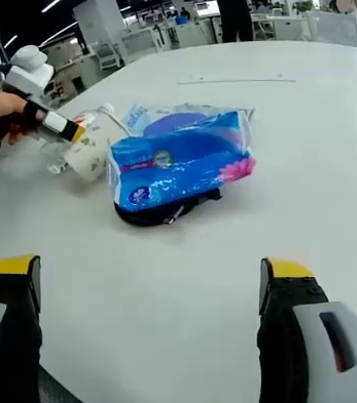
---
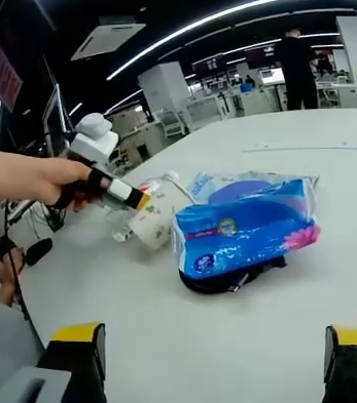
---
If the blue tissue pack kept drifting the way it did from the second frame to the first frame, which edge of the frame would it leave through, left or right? Left
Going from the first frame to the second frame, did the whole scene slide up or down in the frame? Down
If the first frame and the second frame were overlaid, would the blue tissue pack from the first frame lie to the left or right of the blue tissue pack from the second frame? Left
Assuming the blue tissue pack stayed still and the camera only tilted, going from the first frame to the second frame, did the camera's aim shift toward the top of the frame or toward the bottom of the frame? Toward the top of the frame
